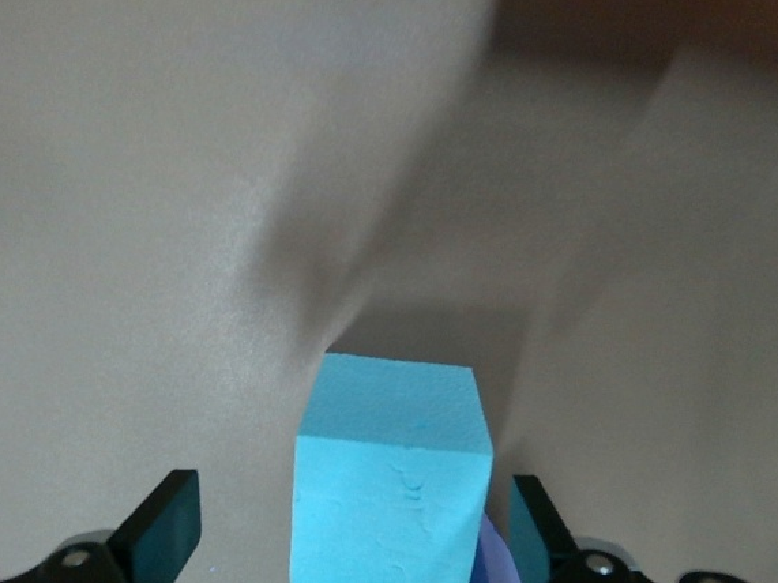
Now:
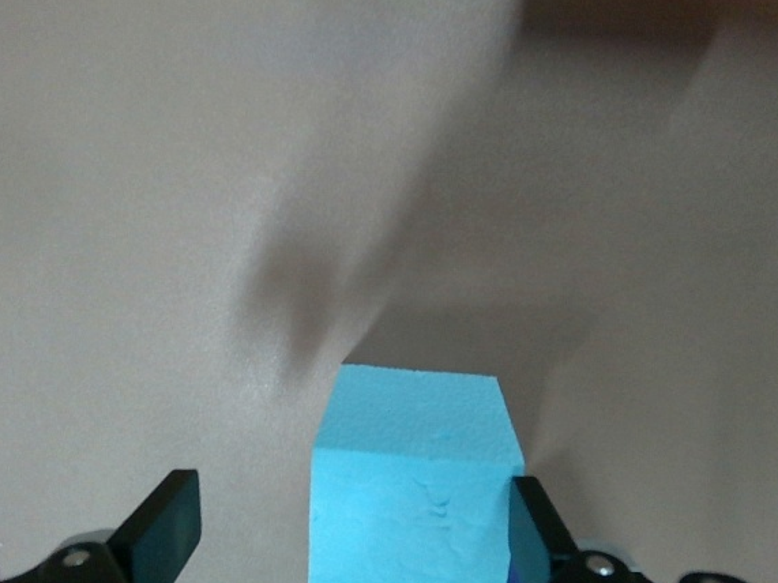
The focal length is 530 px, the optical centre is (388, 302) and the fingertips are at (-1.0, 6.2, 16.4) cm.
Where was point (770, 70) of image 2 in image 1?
[722, 95]
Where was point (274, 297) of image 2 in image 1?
[250, 294]
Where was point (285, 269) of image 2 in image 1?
[260, 267]
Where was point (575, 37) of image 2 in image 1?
[542, 56]
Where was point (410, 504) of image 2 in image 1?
[387, 488]
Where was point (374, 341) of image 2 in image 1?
[356, 331]
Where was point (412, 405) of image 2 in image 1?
[391, 394]
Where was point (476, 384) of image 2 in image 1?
[452, 375]
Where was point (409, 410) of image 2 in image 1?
[388, 400]
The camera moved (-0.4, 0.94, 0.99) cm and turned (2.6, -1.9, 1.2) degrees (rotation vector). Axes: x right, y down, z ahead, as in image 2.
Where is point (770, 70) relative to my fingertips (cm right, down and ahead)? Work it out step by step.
In image 1: (722, 95)
Lens distortion: small
Corrected for the turn = (722, 95) rotated by (-2.6, 1.9, -1.2) degrees = (737, 111)
Shift in y = 111 - 70 = 41 px
Pixels from centre = 111 - 302 = -191 px
Depth = (focal length * move down - pixels from centre * move ahead) / shift = (530 * 0.94 - (-191) * 0.99) / 41 = (498.2 - (-189.09)) / 41 = 687.29 / 41 = 16.8 cm
Right of the camera: about 12.3 cm
Down from the camera: about -7.5 cm
From the fingertips = (right, down, depth) - fingertips = (12.3, -7.5, 16.8) - (-1.0, 6.2, 16.4) = (13.3, -13.7, 0.4) cm
Between the fingers? no
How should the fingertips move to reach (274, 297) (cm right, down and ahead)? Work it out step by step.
In image 1: (250, 294)
Lens distortion: small
Corrected for the turn = (250, 294) rotated by (-2.6, 1.9, -1.2) degrees = (269, 321)
Shift in y = 321 - 297 = 24 px
Pixels from centre = 321 - 302 = 19 px
Depth = (focal length * move down - pixels from centre * move ahead) / shift = (530 * 0.94 - 19 * 0.99) / 24 = (498.2 - 18.81) / 24 = 479.39 / 24 = 20.0 cm
Right of the camera = (x - centre x) * depth / focal length = (274 - 388) * 20.0 / 530 = -4.3 cm
Down from the camera = (y - centre y) * depth / focal length = (297 - 302) * 20.0 / 530 = -0.2 cm
From the fingertips = (right, down, depth) - fingertips = (-4.3, -0.2, 20.0) - (-1.0, 6.2, 16.4) = (-3.3, -6.4, 3.6) cm
Between the fingers? no
